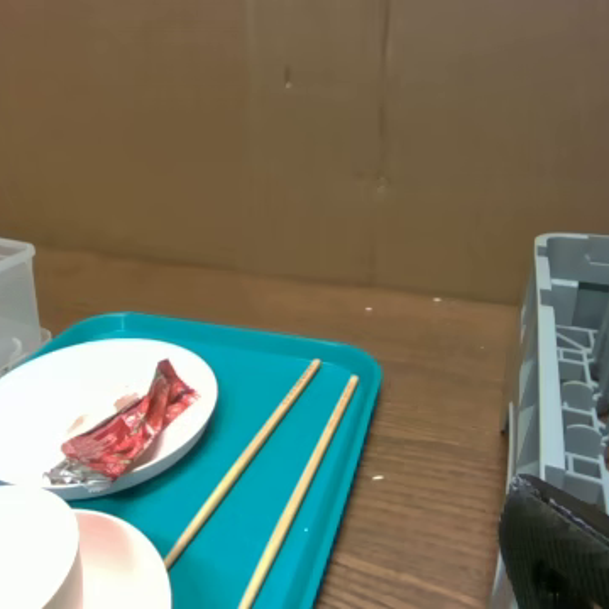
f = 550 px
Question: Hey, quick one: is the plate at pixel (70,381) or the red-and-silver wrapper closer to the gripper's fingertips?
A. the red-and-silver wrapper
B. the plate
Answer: A. the red-and-silver wrapper

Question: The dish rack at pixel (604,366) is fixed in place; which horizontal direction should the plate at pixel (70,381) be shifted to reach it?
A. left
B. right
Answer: B. right

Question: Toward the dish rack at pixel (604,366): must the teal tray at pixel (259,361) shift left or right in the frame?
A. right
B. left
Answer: A. right

